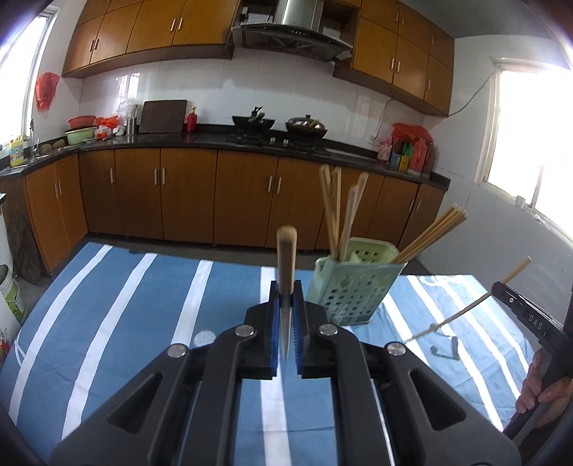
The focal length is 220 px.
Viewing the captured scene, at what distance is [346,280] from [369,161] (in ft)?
5.461

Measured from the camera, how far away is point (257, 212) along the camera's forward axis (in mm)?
1469

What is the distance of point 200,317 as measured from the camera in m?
0.319

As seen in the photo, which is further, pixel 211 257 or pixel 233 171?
pixel 211 257

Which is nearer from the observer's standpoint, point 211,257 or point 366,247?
point 366,247

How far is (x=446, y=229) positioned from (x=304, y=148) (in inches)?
53.38

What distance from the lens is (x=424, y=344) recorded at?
325 mm

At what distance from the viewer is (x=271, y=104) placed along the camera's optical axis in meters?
1.618

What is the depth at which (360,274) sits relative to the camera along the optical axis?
294 mm

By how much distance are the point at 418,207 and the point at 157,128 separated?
91.06 inches

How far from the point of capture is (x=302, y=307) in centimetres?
9.7

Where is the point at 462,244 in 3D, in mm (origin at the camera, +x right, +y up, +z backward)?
(1489, -87, -1421)

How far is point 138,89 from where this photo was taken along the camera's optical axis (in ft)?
4.311

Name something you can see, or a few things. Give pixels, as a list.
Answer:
- chopstick (286, 265)

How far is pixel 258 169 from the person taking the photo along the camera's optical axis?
4.347 ft

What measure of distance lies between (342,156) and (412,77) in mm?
1020

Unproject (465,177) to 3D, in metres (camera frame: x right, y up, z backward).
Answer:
(1.550, 0.491, -1.391)

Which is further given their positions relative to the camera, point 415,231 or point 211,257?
point 415,231
